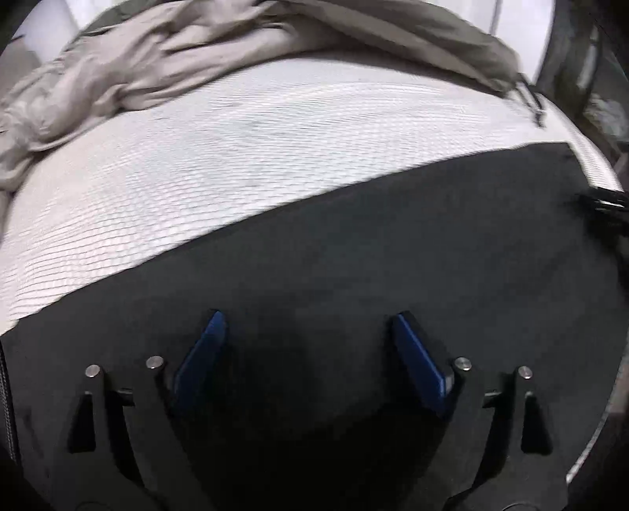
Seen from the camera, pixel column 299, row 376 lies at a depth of 10.6 centimetres.
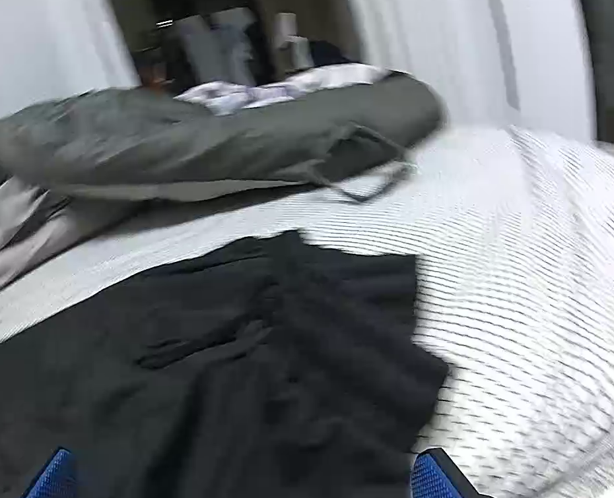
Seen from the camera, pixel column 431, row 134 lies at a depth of 78.0 centimetres.
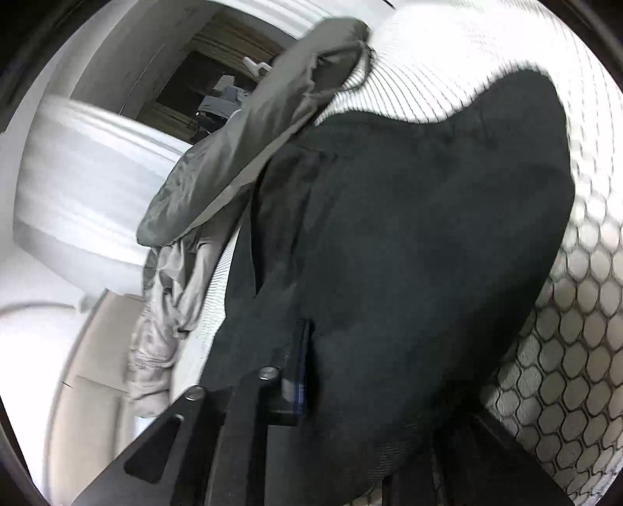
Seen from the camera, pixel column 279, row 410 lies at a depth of 7.1 centimetres.
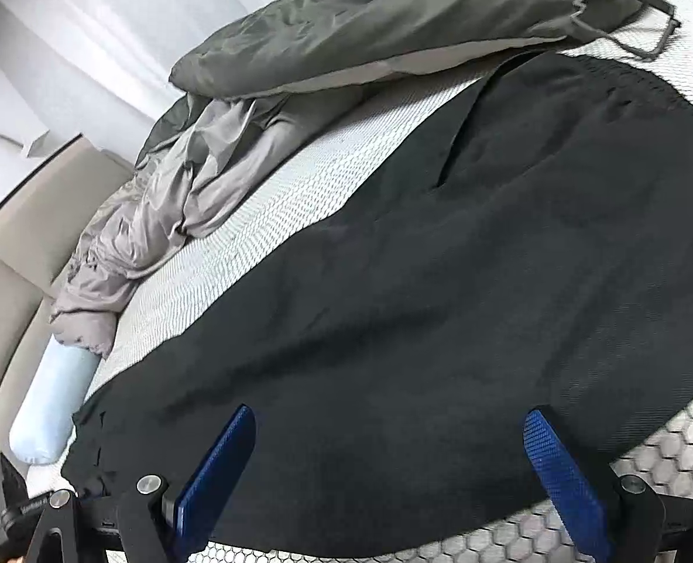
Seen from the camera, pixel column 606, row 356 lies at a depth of 11.7 centimetres.
